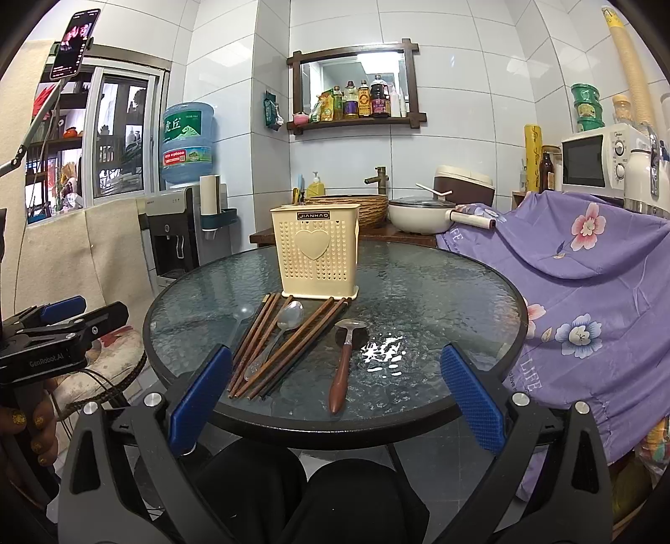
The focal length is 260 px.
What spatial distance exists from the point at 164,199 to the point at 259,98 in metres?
0.675

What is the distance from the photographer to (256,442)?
32.2cm

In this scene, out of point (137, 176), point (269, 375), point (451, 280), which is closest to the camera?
point (269, 375)

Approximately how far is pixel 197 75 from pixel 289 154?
785 mm

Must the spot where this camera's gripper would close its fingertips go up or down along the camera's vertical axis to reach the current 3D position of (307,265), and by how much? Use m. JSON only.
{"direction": "up", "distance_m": 0.044}

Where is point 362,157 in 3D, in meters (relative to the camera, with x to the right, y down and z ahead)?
(0.149, -0.620, 1.322)

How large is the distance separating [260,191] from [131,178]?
2.350 feet

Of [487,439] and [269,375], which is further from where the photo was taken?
[269,375]

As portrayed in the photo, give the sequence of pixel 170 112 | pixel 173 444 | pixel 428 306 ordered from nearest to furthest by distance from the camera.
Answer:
pixel 173 444, pixel 428 306, pixel 170 112

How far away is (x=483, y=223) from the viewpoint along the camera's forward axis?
0.775m

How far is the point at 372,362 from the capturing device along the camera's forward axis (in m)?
0.279

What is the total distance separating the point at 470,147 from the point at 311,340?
1.340 m

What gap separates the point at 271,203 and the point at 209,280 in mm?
814

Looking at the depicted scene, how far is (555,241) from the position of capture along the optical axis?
0.636 metres

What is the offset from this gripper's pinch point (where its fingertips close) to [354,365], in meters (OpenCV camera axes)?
(0.020, 0.071, 0.146)

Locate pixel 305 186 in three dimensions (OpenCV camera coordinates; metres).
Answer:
(-0.175, -0.491, 1.454)

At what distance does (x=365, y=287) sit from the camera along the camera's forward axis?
497 millimetres

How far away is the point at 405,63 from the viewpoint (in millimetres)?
1046

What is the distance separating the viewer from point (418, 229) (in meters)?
0.943

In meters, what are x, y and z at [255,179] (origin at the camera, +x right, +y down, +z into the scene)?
(-0.377, -0.429, 1.127)

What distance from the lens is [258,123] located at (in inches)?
42.01

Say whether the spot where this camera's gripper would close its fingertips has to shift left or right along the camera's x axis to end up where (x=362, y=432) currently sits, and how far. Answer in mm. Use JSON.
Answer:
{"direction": "right", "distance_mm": 21}

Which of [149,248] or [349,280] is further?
[149,248]

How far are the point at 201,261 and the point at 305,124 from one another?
0.909 metres

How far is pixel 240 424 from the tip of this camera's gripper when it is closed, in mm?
144

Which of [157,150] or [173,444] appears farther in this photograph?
[157,150]

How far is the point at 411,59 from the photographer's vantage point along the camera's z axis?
101.9 cm
